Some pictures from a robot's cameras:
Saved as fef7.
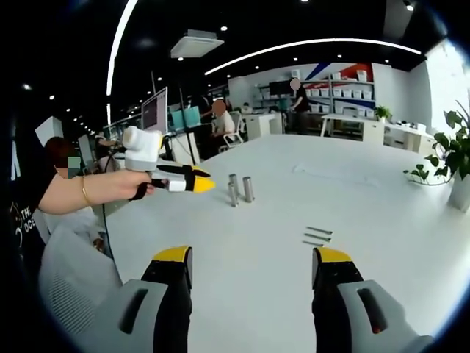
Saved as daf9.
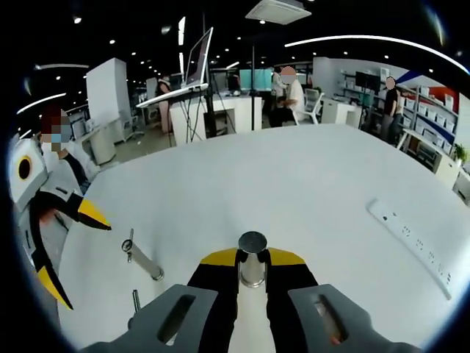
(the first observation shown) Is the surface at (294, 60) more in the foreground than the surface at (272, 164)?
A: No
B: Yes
A
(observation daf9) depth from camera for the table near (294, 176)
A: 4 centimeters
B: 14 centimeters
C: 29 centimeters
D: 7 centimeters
C
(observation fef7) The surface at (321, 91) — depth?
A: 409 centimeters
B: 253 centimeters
A
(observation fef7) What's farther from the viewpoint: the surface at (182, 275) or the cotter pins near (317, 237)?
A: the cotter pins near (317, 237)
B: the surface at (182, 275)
A
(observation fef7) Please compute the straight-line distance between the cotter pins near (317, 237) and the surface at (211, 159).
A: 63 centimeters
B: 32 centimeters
A
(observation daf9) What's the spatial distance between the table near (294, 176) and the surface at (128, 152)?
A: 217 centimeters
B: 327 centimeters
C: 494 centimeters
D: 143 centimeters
B
